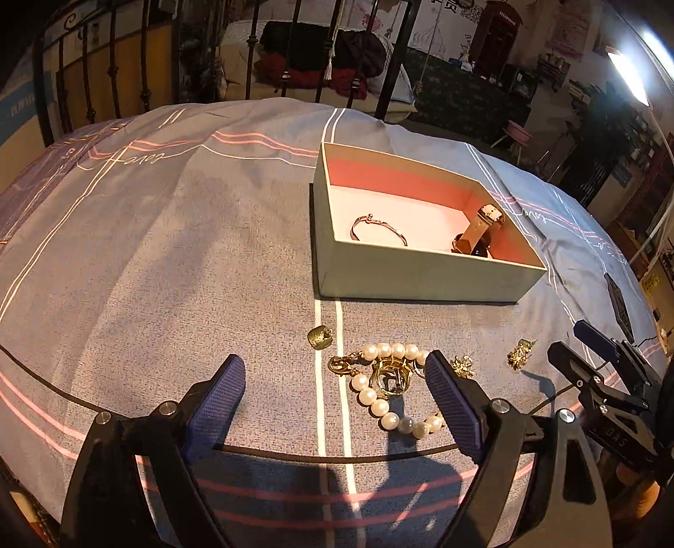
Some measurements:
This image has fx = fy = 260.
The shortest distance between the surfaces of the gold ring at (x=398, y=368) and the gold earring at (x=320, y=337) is 2.8 centimetres.
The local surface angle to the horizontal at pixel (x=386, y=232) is 2 degrees.
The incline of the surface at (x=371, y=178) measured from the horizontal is 87 degrees.
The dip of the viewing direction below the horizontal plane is 48 degrees.
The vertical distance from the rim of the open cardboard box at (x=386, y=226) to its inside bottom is 4.8 centimetres.
